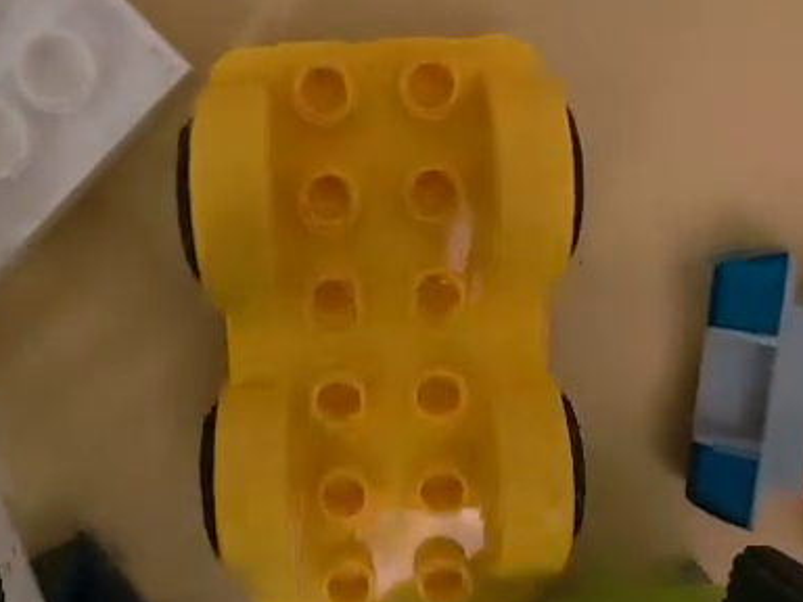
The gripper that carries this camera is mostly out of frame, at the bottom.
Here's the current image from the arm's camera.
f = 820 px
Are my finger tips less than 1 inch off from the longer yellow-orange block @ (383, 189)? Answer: no
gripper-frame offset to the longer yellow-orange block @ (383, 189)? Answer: right by 0.1 inches; up by 1.3 inches; forward by 2.0 inches
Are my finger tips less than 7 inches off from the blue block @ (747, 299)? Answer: yes
